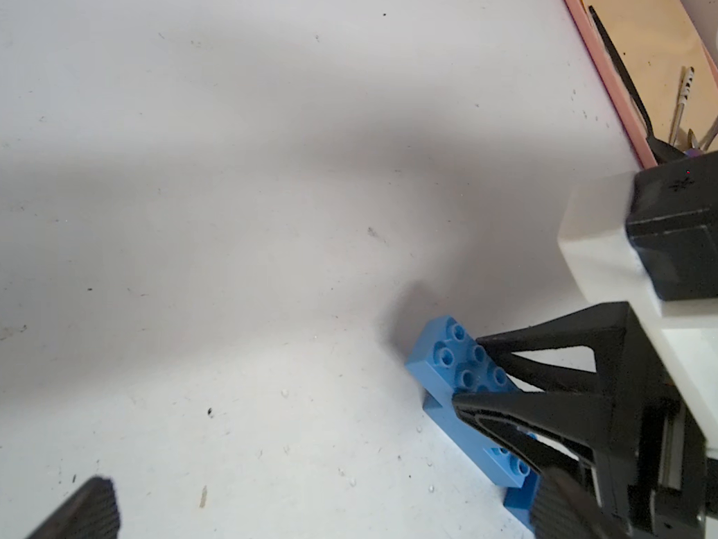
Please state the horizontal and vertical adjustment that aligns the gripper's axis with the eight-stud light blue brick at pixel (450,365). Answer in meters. The sideways and vertical offset from the gripper's axis to the eight-stud light blue brick at pixel (450,365) is 0.062 meters right and 0.068 meters down.
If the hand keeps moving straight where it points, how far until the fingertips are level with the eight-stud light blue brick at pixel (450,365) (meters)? The forward distance from the fingertips along the gripper's axis to the eight-stud light blue brick at pixel (450,365) is 0.110 meters.
